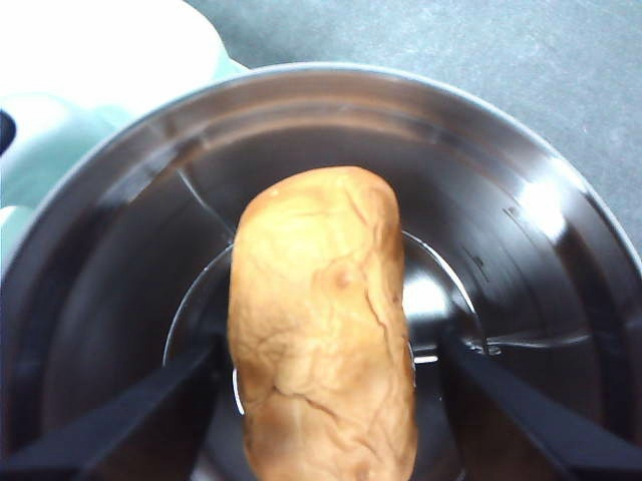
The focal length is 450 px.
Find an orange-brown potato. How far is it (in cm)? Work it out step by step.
Pixel: (321, 321)
Endpoints: (228, 334), (406, 321)
Size in pixels = sqrt((406 - 228)^2 + (334 - 321)^2) = 178 px
Physical size ≈ 4.0 cm
Distance from the camera = focal length * physical size / size in pixels = 450 * 4.0 / 178 = 10.1 cm
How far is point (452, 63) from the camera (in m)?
0.27
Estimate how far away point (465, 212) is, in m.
0.12
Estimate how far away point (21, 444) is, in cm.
10.0
